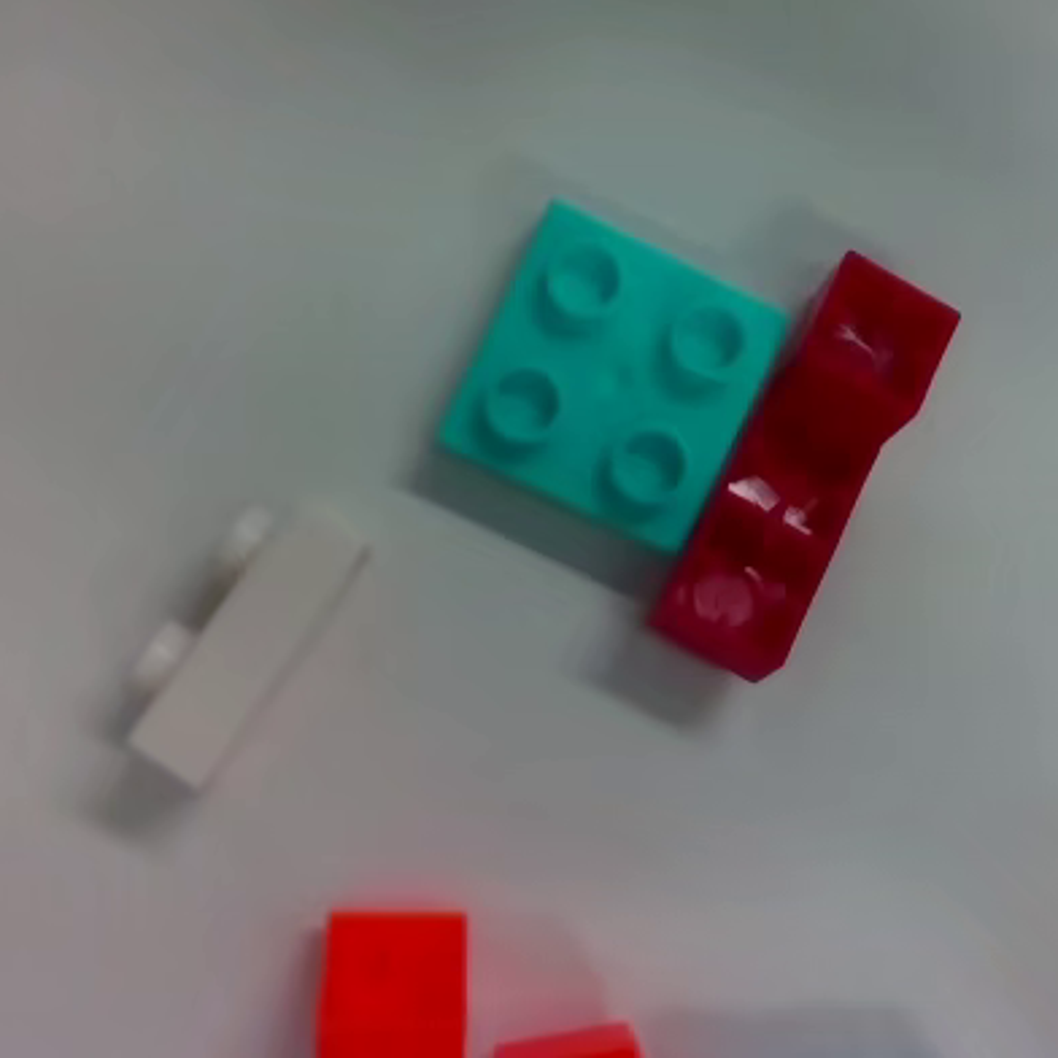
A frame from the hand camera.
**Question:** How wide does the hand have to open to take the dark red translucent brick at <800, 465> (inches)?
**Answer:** 0.6

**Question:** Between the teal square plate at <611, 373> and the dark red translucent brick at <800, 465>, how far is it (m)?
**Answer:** 0.024

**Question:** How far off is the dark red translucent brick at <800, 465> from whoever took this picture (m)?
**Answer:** 0.190

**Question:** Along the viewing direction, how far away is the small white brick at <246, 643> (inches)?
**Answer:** 7.0

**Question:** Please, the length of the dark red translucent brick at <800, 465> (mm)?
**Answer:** 50

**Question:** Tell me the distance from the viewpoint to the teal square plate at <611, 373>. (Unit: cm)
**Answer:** 18.7

